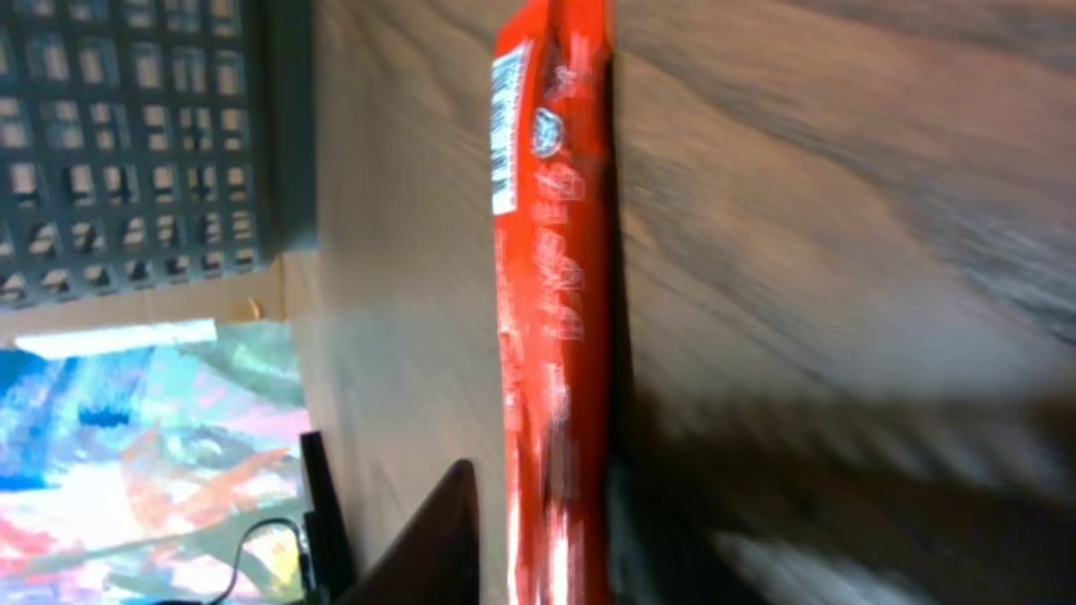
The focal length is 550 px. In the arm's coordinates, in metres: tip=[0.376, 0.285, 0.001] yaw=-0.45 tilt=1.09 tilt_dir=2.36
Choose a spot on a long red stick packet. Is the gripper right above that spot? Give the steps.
Long red stick packet: pixel (550, 143)
Spot straight below the gripper: (531, 500)
Gap right in the picture ≈ 0.001 m
Gap up in the picture ≈ 0.060 m
Picture right, in the arm's axes = (cos(yaw), sin(yaw)) = (cos(-0.45), sin(-0.45)) = (0.900, -0.435)
Picture up, in the arm's axes = (-sin(yaw), cos(yaw)) = (0.435, 0.900)
Move = gap right × picture right + gap up × picture up = 0.001 × (0.900, -0.435) + 0.060 × (0.435, 0.900) = (0.027, 0.054) m
New position = tip + move = (0.376, 0.285) + (0.027, 0.054) = (0.403, 0.339) m
Distance to move = √(0.027² + 0.054²) = 0.060 m
Lined up (within 0.02 m)? 0.060 ≥ 0.02, so no
